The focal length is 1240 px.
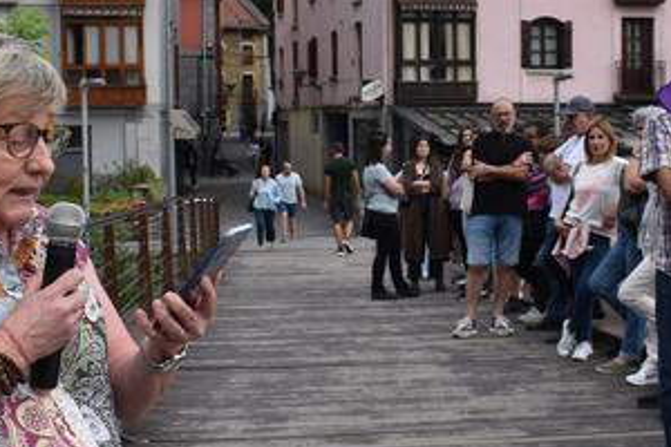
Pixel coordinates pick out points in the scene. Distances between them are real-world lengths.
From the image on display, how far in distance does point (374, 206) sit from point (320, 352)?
12.6 ft

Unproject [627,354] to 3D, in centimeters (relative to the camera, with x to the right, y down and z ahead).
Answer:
(212, 95, 892)

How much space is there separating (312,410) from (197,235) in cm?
617

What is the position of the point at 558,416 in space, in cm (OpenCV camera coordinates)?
(137, 119, 764)

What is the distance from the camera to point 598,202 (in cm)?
933

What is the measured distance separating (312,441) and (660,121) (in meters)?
2.78

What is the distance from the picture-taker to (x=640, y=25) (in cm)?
3914

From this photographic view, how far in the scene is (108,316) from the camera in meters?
2.56

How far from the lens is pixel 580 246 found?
955 cm

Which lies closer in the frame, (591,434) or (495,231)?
(591,434)

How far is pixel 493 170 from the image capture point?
10327mm

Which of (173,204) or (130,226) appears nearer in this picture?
(130,226)

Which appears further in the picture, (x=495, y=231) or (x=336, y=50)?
(x=336, y=50)

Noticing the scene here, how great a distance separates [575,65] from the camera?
1519 inches

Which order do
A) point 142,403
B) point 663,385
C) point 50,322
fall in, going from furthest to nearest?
point 663,385
point 142,403
point 50,322

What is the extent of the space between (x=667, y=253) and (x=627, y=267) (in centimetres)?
294

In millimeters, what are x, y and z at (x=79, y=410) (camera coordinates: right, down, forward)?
(-468, 342, 2344)

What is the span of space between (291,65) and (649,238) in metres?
49.0

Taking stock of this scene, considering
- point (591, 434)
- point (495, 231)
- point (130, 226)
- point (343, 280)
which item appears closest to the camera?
point (591, 434)

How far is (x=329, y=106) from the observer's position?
45.6 meters

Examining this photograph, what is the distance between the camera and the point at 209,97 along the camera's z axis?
7007cm

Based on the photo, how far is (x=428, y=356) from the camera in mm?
9943

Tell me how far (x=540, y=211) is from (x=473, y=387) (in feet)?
9.26
